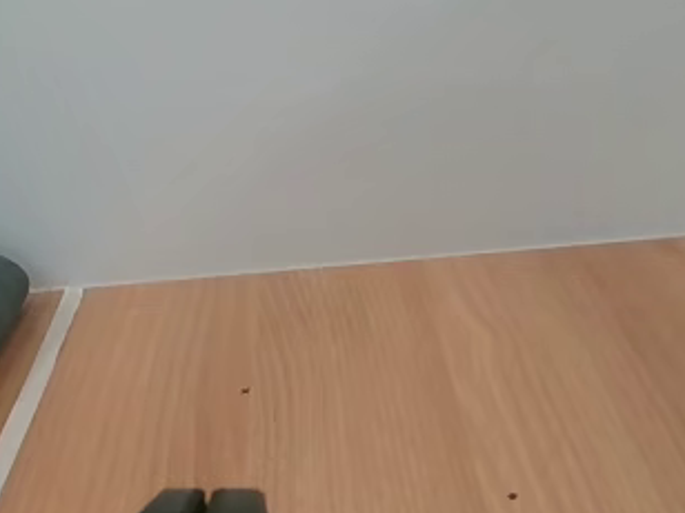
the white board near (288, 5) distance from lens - 42.8 cm
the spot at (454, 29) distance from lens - 43.8 cm
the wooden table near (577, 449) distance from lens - 33.9 cm
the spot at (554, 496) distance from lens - 31.6 cm
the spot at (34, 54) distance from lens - 43.3 cm
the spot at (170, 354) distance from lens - 42.3 cm
